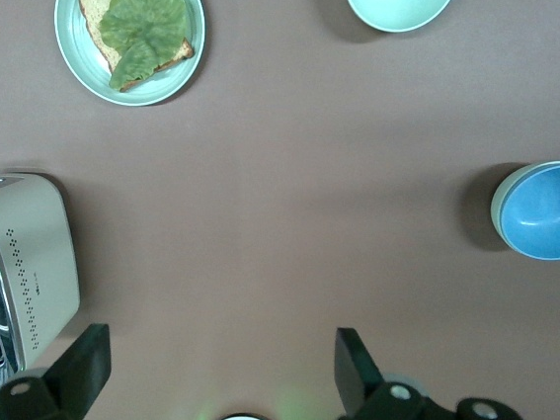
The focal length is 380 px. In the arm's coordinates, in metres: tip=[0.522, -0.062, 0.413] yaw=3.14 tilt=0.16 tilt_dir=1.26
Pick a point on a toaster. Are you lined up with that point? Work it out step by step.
Toaster: at (1, 256)
Going straight down, the gripper lands at: (253, 178)
Offset right in the image ≈ -0.287 m
Offset up in the image ≈ -0.058 m
Image right, in the arm's axes = (cos(yaw), sin(yaw)) = (cos(3.14), sin(3.14)) = (-1.000, 0.002)
Image up, in the arm's axes = (-sin(yaw), cos(yaw)) = (-0.002, -1.000)
Move = offset right × image right + offset up × image up = -0.287 × (-1.000, 0.002) + (-0.058) × (-0.002, -1.000) = (0.287, 0.057) m
Target = tip + move = (0.522, -0.062) + (0.287, 0.057) = (0.809, -0.005) m
Distance to move = √(0.287² + 0.057²) = 0.293 m
Lined up (within 0.02 m)? 0.293 ≥ 0.02, so no
